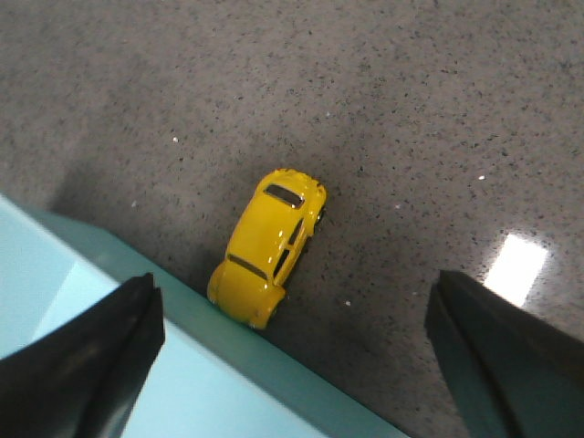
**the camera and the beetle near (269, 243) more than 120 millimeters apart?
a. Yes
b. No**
a

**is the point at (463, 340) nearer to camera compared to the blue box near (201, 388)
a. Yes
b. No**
a

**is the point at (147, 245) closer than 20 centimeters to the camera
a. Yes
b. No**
b

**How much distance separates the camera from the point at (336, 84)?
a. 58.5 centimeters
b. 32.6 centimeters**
b

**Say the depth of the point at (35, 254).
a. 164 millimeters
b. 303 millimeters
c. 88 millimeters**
b

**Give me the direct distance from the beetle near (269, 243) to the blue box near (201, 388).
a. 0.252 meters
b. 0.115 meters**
b

